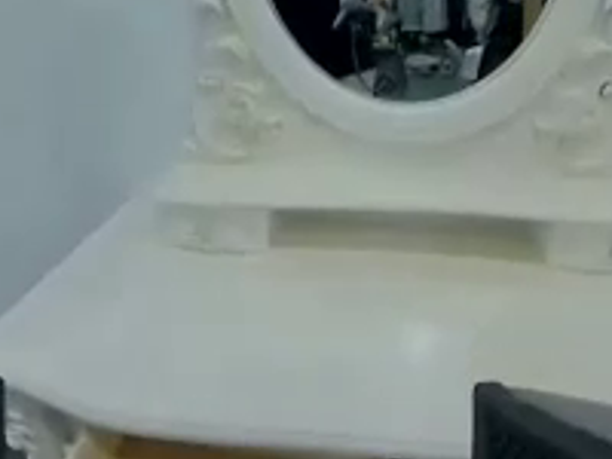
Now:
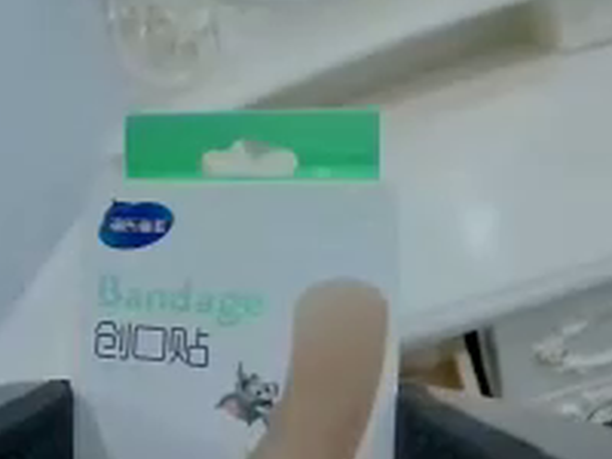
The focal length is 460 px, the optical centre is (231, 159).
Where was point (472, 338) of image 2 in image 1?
out of view
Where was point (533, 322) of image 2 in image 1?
out of view
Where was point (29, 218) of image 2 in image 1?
[44, 206]
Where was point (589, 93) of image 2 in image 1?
[551, 309]
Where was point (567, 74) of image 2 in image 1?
[541, 286]
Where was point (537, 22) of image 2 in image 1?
[535, 234]
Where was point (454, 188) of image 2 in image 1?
[422, 346]
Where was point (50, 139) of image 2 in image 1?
[96, 151]
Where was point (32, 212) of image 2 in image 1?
[49, 202]
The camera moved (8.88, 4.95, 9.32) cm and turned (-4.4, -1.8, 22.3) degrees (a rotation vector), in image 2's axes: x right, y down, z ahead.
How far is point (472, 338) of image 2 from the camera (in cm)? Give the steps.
In image 1: out of view, so can't triangulate
Depth ≈ 34.1 cm
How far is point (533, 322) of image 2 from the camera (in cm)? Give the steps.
In image 1: out of view, so can't triangulate
Depth ≈ 30.4 cm
